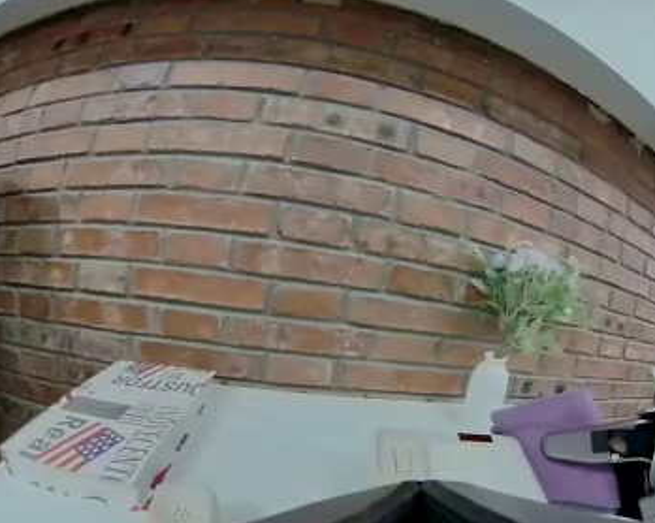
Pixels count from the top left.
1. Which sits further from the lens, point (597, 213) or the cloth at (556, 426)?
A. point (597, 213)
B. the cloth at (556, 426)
A. point (597, 213)
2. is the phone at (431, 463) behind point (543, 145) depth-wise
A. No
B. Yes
A. No
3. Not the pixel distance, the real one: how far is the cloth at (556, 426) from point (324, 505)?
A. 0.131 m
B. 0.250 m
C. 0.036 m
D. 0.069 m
B. 0.250 m
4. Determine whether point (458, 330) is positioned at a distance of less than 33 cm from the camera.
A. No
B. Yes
A. No
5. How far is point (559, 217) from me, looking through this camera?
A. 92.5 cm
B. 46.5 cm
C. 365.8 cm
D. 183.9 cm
B. 46.5 cm
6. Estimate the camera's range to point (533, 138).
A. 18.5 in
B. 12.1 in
A. 18.5 in
